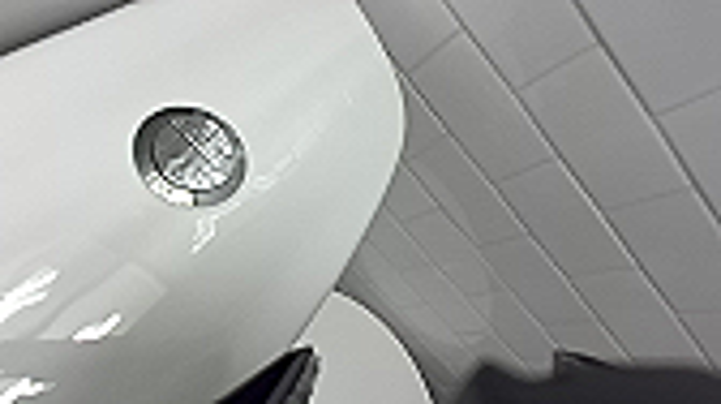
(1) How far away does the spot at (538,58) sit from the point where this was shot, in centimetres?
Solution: 32.6 centimeters.
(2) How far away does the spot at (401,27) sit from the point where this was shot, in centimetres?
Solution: 36.7 centimeters.
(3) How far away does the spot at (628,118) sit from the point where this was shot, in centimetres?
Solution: 32.1 centimeters.
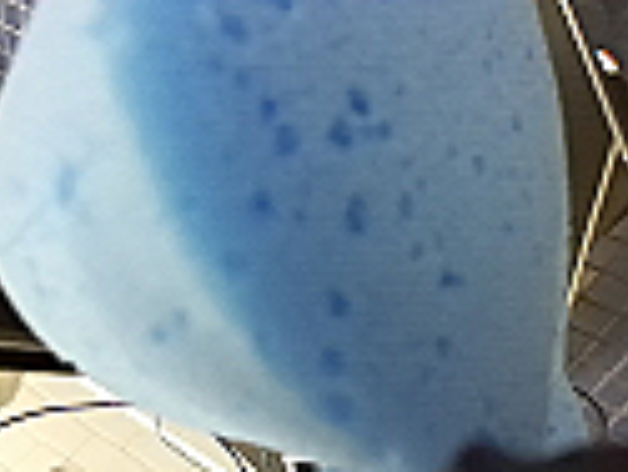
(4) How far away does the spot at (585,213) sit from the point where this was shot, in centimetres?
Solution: 28.8 centimeters.
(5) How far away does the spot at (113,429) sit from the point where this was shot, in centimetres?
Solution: 113.1 centimeters.
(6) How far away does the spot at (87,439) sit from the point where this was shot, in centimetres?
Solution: 110.7 centimeters.
